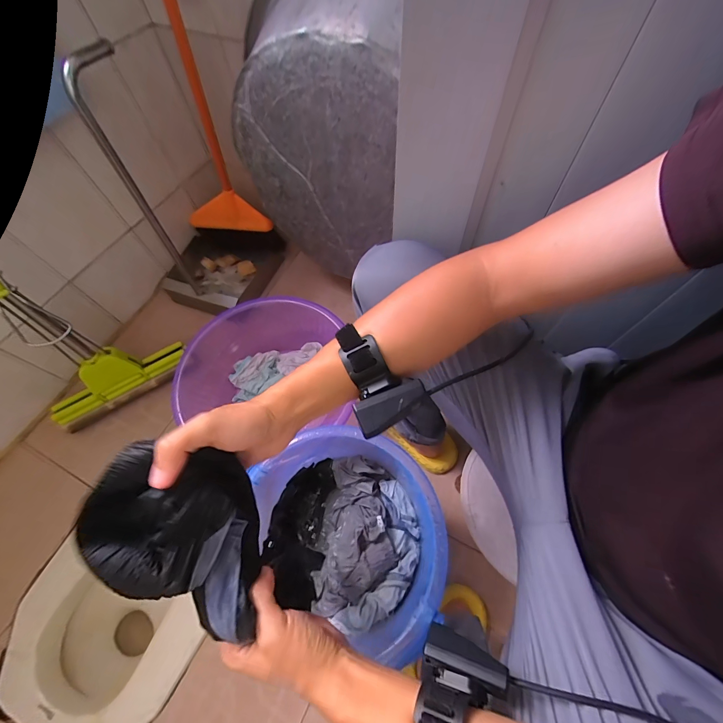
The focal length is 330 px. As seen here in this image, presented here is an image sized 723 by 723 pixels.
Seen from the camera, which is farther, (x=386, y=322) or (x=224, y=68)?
(x=224, y=68)

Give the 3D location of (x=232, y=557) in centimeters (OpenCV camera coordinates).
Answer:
(-11.1, 16.8, 28.2)

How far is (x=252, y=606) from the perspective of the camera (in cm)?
27.0

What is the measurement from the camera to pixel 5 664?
0.634 metres

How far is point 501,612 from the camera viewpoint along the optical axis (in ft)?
2.009

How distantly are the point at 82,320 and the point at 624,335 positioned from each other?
1196 millimetres

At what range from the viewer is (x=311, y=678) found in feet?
0.862

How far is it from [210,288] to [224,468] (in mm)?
893

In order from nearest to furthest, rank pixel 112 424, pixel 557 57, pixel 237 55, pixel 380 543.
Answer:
pixel 557 57 < pixel 380 543 < pixel 237 55 < pixel 112 424

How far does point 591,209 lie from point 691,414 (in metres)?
0.160

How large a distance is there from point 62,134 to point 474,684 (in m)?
1.081

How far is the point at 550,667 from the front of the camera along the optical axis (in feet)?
0.961

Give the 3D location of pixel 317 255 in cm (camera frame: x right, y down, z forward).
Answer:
(-11.0, -26.4, 81.8)

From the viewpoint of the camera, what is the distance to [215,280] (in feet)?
3.382

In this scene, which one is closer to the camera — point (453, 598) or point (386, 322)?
point (386, 322)

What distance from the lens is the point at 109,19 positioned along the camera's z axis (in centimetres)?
65.6

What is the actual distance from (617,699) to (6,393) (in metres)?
1.160

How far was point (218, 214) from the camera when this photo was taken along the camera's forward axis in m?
0.936

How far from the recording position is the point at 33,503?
758 mm

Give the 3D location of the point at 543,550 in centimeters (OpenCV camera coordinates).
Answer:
(18.7, 19.4, 33.8)

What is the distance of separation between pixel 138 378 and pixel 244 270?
16.83 inches

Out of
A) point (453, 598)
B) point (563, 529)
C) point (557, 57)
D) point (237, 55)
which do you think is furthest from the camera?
point (237, 55)

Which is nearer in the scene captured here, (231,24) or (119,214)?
(231,24)
